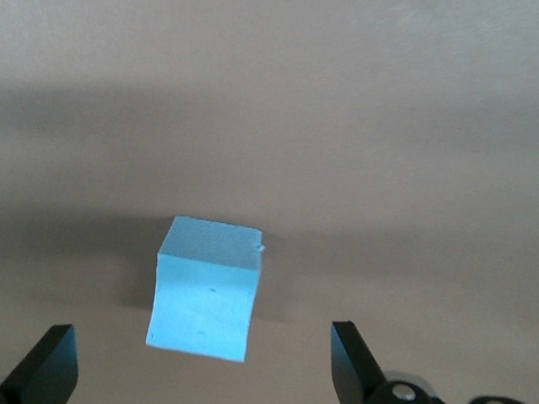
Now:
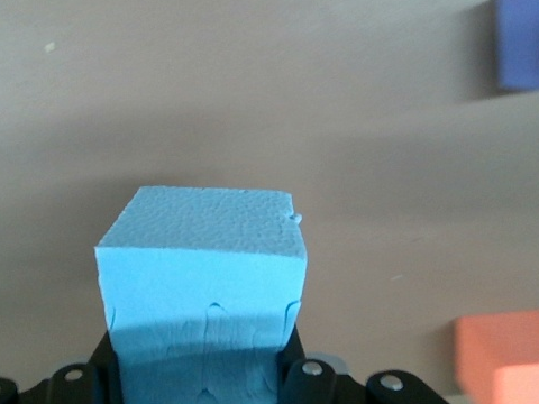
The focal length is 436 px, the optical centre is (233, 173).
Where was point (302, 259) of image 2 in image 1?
moved
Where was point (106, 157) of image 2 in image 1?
[300, 69]
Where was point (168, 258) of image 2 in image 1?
moved
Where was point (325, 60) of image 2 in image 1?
out of view
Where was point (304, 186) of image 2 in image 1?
[525, 153]
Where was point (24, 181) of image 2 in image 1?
[188, 78]
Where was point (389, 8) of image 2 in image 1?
out of view
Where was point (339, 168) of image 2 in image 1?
out of view
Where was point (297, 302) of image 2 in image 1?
moved
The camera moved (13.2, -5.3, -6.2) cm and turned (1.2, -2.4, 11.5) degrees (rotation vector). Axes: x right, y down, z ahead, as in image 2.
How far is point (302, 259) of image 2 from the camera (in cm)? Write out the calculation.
Same point in image 1: it moved, so can't triangulate
Depth ≈ 11.6 cm
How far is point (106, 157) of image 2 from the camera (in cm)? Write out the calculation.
Same point in image 1: (300, 69)
Lens distortion: small
Without the rotation = (300, 69) rotated by (-1.2, 2.4, -11.5) degrees = (297, 65)
Shift in x = 297 − 106 = 191 px
Pixels from centre = 297 − 233 = 64 px
Depth = (focal length × move right − pixels from centre × move ahead) / shift = (436 × 13.2 − 64 × (-6.2)) / 191 = (5755.2 − (-396.8)) / 191 = 6152 / 191 = 32.2 cm
